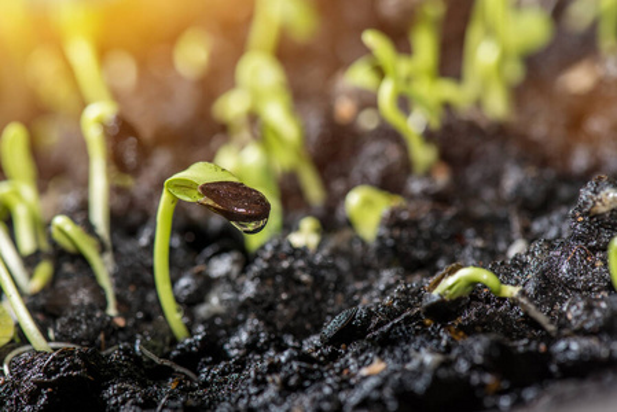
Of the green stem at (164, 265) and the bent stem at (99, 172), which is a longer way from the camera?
bent stem

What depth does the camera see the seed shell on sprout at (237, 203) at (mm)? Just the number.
121

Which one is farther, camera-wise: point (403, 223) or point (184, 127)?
point (184, 127)

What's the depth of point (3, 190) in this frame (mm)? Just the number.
151

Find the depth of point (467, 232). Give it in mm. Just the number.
154

